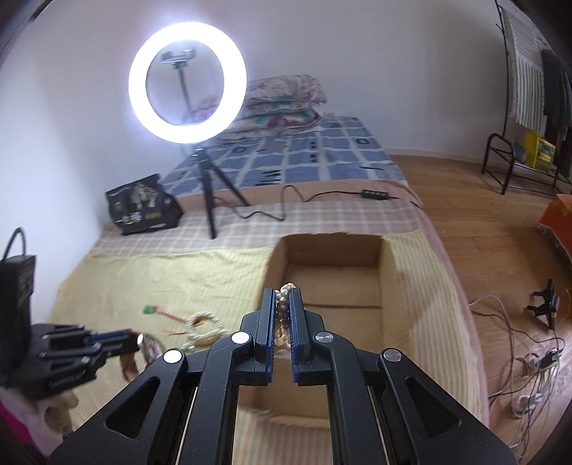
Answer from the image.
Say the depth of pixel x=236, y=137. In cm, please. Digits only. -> 110.0
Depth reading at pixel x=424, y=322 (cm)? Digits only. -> 25.0
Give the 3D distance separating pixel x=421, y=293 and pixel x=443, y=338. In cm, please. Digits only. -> 8.3
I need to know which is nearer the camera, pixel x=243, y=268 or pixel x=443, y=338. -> pixel x=443, y=338
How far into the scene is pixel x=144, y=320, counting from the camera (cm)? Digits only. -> 32.7
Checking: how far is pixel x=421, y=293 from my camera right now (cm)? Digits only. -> 28.4
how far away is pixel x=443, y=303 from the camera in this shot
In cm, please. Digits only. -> 26.0
